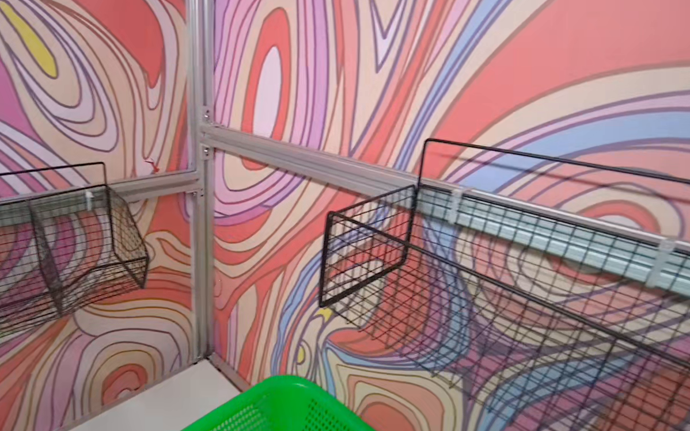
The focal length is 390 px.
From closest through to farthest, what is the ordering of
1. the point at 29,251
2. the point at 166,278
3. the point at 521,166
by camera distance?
1. the point at 521,166
2. the point at 29,251
3. the point at 166,278

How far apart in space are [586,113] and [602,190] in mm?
65

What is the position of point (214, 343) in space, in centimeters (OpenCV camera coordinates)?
(-30.0, 27.6, 82.7)

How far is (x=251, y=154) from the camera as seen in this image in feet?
1.98

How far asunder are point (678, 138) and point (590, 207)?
0.07 m

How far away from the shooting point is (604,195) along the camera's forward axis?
0.40m

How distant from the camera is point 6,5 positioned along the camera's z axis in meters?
0.42

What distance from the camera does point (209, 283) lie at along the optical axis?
0.79 m

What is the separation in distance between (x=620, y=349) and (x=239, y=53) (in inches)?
23.35

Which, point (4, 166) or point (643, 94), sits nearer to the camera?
point (643, 94)

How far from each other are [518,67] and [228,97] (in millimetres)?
434

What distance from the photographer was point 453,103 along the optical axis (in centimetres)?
46.3

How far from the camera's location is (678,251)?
0.34 metres

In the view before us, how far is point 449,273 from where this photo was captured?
0.49 meters

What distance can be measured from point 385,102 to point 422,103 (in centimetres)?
4.6

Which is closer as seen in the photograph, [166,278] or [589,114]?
[589,114]

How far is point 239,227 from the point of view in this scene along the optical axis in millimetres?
708

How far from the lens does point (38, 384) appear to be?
21.82 inches

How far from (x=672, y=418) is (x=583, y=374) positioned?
62 millimetres

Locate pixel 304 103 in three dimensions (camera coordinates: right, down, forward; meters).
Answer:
(-0.066, -0.151, 0.575)

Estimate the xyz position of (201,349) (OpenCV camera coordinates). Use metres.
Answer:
(-0.333, 0.291, 0.825)

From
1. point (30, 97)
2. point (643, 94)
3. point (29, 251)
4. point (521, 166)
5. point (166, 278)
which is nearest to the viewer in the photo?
point (643, 94)

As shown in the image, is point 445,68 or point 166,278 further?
point 166,278
